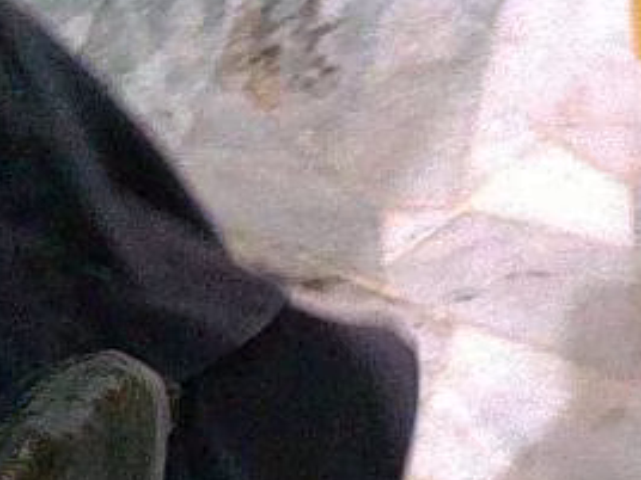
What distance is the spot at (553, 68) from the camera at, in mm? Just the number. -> 987
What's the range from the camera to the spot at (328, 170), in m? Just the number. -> 0.975
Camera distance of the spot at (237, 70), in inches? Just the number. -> 42.8
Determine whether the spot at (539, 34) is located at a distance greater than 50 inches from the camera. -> No.
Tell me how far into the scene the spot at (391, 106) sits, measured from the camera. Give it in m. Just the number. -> 1.007
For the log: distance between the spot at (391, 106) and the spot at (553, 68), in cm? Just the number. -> 17.0
